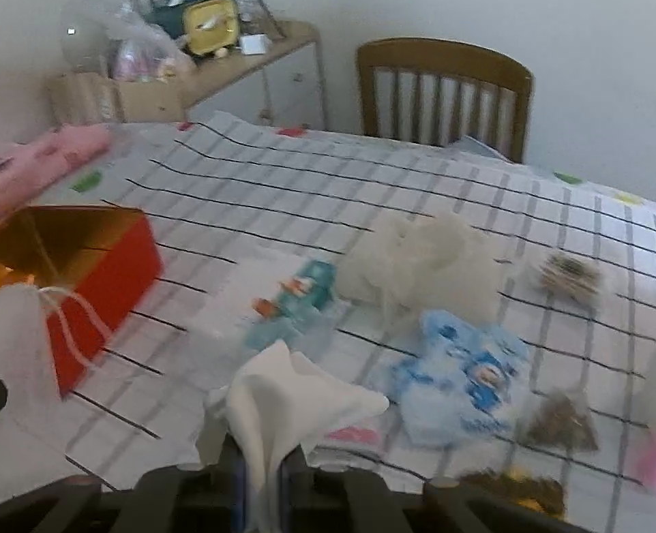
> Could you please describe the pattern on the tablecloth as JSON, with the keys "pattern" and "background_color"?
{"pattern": "grid of dark lines", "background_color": "white"}
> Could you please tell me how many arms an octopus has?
An octopus has eight arms.
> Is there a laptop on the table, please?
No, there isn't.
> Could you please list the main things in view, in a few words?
Table, chair, cabinet, open box, plastic bags, white cloth
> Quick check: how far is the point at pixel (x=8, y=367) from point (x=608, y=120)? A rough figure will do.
About 51 in
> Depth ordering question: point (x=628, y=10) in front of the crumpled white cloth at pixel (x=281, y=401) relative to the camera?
No
